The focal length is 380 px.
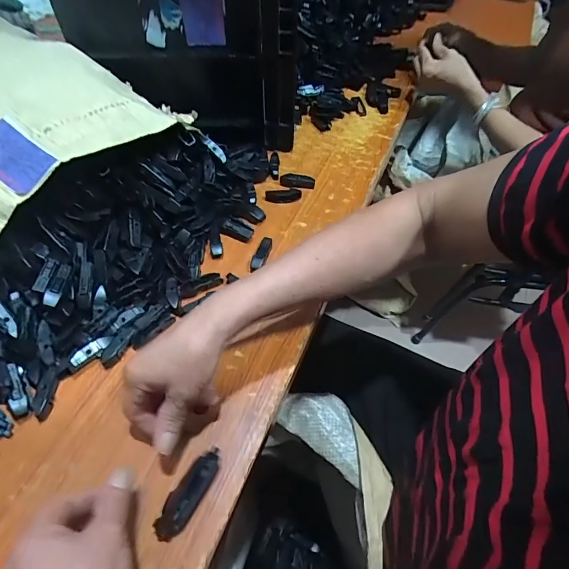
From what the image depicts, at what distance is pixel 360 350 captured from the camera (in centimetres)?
55.8

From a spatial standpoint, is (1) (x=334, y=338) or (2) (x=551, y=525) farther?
(1) (x=334, y=338)

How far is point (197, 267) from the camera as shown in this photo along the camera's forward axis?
486mm

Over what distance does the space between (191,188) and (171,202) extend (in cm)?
5.9

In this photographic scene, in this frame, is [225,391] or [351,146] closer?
[225,391]

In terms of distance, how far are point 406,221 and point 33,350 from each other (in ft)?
1.28

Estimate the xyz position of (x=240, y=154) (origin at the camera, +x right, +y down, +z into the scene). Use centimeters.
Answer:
(-6.7, -19.9, 58.8)

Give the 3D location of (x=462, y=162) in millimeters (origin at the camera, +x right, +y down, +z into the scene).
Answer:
(351, -241, 758)

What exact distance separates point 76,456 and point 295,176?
44.5 cm

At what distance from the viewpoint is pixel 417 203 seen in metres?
0.33

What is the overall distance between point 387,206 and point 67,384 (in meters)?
0.37

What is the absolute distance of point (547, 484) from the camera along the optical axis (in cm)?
21.3

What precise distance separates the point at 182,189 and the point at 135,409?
0.29m

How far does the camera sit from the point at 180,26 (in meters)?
0.50

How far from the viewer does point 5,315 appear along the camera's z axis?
1.322 feet

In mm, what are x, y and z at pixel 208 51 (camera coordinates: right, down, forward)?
(-100, -307, 508)

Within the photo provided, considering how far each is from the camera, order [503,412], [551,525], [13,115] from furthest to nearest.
[13,115], [503,412], [551,525]

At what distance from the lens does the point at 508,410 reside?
0.801 feet

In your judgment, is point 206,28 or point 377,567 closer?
point 377,567

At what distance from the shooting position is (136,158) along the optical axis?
19.65 inches

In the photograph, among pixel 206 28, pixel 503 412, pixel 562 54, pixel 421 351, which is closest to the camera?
pixel 503 412

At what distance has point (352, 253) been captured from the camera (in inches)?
13.28

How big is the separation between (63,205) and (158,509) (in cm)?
33.2
